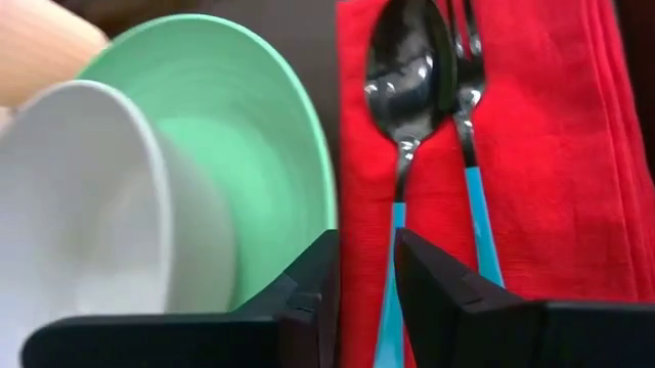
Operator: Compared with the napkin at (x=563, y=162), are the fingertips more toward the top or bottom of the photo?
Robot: bottom
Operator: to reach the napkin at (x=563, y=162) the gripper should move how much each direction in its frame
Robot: right 7.6 centimeters, up 2.0 centimeters and forward 2.3 centimeters
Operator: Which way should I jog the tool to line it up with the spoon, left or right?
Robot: right
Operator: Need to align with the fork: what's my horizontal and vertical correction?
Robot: right 5.1 centimeters and up 4.7 centimeters
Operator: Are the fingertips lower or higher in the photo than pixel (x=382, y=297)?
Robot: higher
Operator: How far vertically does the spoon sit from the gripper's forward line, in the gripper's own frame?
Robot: up 5.2 centimeters
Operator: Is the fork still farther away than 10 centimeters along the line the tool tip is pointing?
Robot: no
